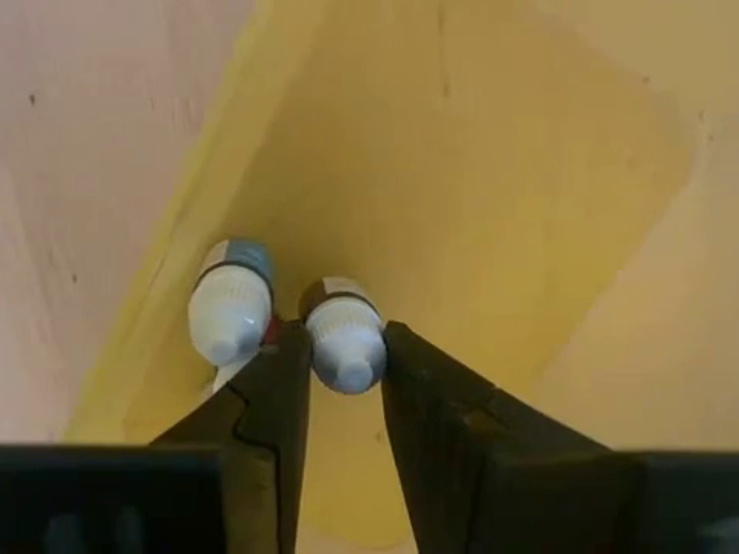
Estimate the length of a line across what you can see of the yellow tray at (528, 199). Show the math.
Real size: about 11.8 cm
Edge pixels: (188, 171), (564, 339)
Size in the image = sqrt((564 - 188)^2 + (339 - 171)^2) = 412 px
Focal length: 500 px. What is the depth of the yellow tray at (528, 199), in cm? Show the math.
Distance from the camera = focal length * real size / size in the image = 500 * 11.8 / 412 = 14.3 cm
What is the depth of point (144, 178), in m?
0.126
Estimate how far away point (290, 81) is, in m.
0.120
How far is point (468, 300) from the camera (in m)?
0.142
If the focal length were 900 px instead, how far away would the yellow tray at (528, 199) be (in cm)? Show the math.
Distance from the camera = focal length * real size / size in the image = 900 * 11.8 / 412 = 25.8 cm
